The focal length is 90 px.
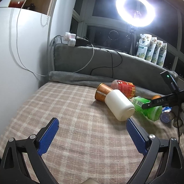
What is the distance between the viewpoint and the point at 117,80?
0.356m

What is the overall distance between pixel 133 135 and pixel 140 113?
250 mm

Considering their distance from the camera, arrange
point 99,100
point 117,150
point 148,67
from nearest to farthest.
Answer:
point 117,150
point 99,100
point 148,67

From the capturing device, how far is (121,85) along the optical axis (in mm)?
336

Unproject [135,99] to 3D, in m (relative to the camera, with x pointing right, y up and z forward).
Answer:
(0.167, -0.027, 0.301)

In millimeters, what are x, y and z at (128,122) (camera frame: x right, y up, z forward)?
(47, -38, 99)

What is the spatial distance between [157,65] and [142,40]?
0.825 feet

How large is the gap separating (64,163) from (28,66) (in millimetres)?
402

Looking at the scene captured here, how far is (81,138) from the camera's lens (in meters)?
0.196

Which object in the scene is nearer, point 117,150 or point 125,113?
point 117,150

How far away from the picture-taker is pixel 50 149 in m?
0.150

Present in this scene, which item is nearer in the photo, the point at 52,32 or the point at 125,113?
the point at 125,113

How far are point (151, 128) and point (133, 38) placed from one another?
495mm

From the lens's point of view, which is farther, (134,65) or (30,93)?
(134,65)

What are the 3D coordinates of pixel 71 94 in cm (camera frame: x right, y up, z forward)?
(-8.6, -1.0, 36.2)

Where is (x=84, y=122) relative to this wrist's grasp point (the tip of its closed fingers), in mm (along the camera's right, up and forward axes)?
(-22, -51, 116)

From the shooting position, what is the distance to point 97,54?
408mm

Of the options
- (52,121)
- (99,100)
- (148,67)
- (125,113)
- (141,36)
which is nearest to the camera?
(52,121)

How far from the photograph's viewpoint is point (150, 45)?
475mm

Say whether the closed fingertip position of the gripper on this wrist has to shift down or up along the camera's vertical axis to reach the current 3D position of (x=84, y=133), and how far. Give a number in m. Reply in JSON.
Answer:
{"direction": "down", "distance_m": 0.071}

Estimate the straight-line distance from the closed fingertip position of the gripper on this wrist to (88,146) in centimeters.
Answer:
10.5

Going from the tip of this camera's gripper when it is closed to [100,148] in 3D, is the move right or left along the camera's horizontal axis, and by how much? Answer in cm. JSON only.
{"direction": "right", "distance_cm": 2.1}

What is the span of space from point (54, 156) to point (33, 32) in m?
0.470

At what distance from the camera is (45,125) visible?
0.680 ft

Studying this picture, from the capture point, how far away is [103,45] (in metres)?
1.074

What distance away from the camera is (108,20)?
2.726 feet

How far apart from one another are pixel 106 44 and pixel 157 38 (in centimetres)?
80.5
